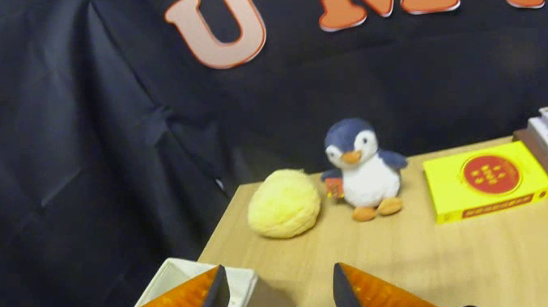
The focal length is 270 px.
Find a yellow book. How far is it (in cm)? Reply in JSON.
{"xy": [490, 180], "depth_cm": 39.7}
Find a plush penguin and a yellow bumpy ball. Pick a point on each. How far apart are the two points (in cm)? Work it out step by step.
Plush penguin: pixel (368, 166), depth ≈ 48.5 cm
Yellow bumpy ball: pixel (286, 198), depth ≈ 52.3 cm
Gap in the image plane ≈ 17.3 cm
Depth gap = 52.3 - 48.5 = 3.8 cm
Total distance = √(gap in the image plane² + depth gap²) = √(17.3² + 3.8²) = 17.7 cm
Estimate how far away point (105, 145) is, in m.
0.813
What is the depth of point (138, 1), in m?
0.703
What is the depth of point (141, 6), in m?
0.715
